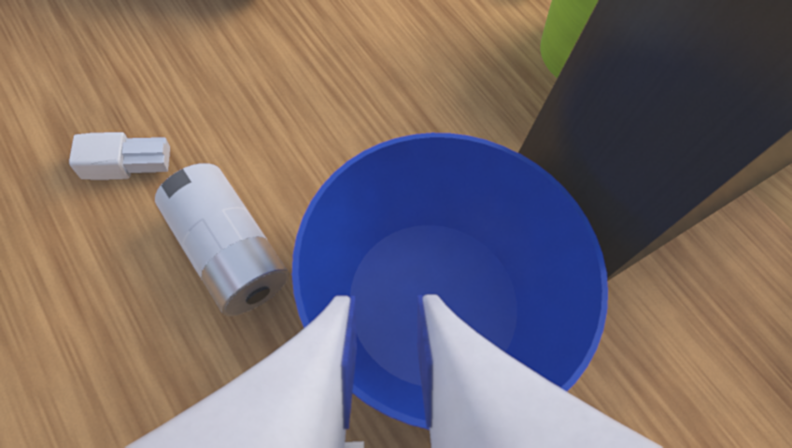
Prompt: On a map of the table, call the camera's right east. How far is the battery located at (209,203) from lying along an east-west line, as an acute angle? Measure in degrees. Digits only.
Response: 54

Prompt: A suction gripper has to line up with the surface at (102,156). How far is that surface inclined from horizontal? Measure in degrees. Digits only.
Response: 2

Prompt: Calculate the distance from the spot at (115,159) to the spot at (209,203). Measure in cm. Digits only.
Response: 4.9

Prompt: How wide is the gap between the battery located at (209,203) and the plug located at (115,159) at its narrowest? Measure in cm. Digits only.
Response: 1.7

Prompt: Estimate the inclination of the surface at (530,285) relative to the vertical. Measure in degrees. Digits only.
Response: 34

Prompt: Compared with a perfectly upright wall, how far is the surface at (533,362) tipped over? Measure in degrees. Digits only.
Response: 30

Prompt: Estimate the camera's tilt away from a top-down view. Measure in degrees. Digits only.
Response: 27

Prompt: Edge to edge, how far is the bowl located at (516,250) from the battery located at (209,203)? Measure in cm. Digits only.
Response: 1.0

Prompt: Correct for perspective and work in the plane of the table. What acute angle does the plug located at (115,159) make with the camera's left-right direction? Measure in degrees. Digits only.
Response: 6

